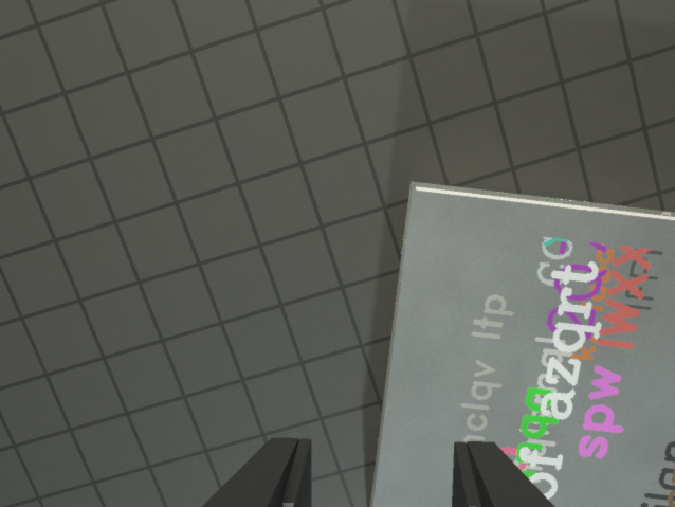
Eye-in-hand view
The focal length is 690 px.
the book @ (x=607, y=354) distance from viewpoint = 8.8 inches
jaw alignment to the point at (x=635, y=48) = 3.2 inches to the right, 3.6 inches up
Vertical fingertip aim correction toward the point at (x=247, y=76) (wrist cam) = up
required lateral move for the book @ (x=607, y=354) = right
